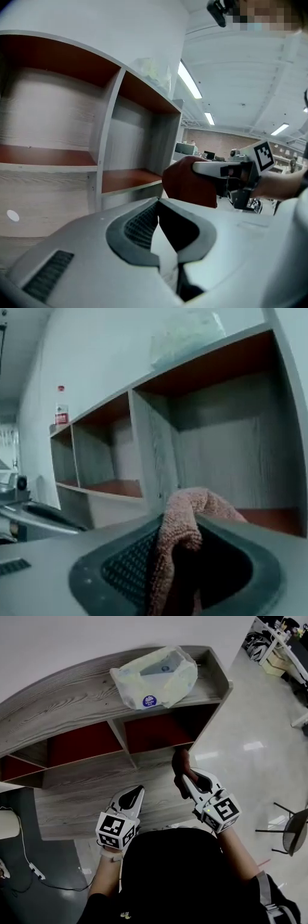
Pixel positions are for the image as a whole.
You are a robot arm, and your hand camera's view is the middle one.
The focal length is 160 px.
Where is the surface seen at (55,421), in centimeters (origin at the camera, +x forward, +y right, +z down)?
(73.2, -47.9, -18.2)

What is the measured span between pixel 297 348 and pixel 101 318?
0.798 metres

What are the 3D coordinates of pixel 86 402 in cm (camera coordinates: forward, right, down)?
(69.3, -31.2, -25.8)

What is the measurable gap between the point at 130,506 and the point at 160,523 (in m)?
0.499

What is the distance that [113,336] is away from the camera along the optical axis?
524mm

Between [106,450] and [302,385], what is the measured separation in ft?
1.954

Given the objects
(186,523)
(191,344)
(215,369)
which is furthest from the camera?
(215,369)

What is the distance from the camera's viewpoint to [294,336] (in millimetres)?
178

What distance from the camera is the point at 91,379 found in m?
0.649

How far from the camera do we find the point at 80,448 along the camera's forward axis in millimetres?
535

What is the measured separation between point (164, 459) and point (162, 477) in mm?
39

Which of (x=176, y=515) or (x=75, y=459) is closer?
(x=176, y=515)

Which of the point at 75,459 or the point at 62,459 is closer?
the point at 75,459

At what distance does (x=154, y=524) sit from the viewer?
96 mm

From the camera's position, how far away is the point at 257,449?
27.2cm

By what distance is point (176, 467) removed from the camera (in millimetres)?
373

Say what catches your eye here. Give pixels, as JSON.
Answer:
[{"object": "nubby reddish cloth", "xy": [175, 559]}]

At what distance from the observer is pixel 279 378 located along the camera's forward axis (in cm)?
21.6
